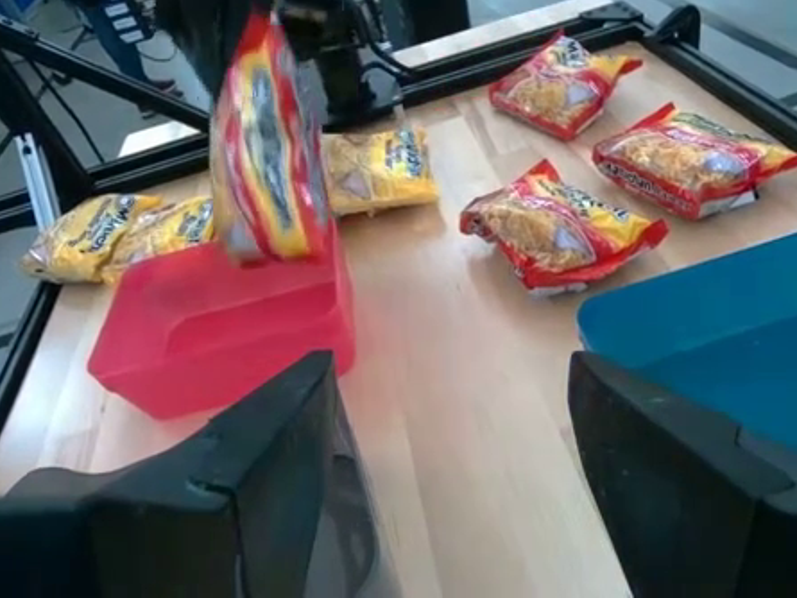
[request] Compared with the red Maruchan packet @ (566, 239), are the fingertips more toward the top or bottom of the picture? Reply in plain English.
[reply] The fingertips are nearer the bottom of the picture than the red Maruchan packet @ (566, 239).
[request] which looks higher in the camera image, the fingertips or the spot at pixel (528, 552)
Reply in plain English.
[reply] The fingertips are higher in the camera image.
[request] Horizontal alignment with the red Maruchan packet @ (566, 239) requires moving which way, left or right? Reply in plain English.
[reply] Compared with the jaws, the red Maruchan packet @ (566, 239) is off to the right.
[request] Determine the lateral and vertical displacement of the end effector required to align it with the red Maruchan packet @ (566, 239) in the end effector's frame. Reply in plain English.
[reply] To line the gripper up with the red Maruchan packet @ (566, 239) in its own frame, it should move 3.9 inches right and 2.5 inches down.
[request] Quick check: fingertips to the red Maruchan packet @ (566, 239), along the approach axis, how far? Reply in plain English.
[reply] The remaining forward travel before the fingers are even with the red Maruchan packet @ (566, 239) is 11.8 inches.
